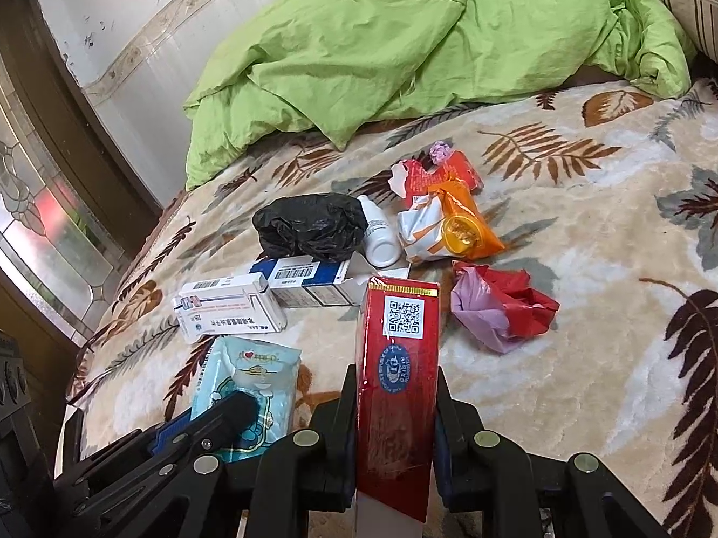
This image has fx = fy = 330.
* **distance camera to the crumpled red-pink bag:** 16.2 centimeters
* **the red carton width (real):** 2.3 centimeters
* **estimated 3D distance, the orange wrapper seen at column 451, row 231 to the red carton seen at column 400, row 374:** 15.0 centimeters
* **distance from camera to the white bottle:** 26.4 centimeters
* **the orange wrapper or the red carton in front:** the red carton
